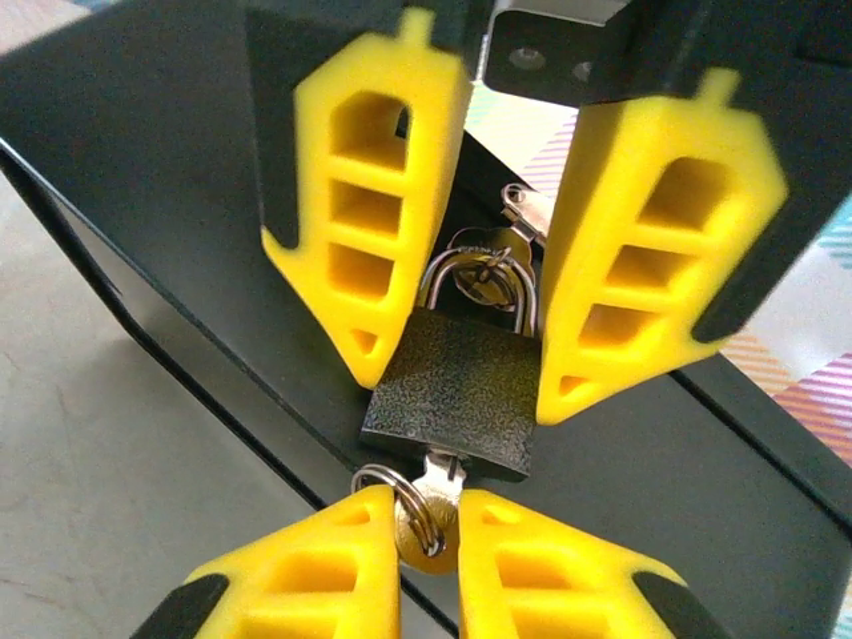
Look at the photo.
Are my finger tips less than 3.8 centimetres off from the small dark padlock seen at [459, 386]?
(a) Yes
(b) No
a

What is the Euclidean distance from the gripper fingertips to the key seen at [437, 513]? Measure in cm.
0.2 centimetres

